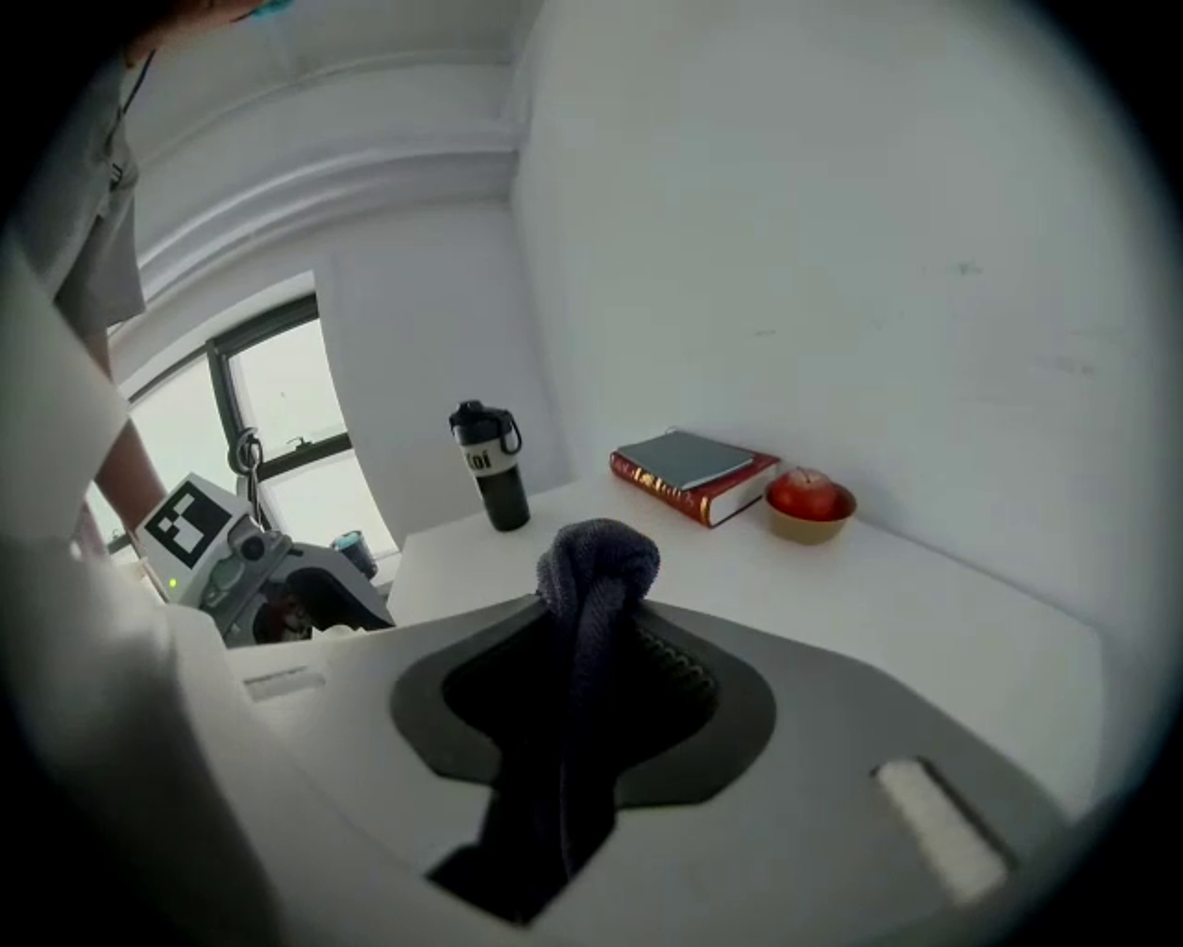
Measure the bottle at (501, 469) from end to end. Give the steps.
True span ≈ 21.4 cm
Edge pixels: (472, 400), (524, 522)
Span in pixels = √((524 − 472)² + (522 − 400)²) = 133 px
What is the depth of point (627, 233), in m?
0.532
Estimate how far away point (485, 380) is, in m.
1.403
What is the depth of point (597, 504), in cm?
48.6
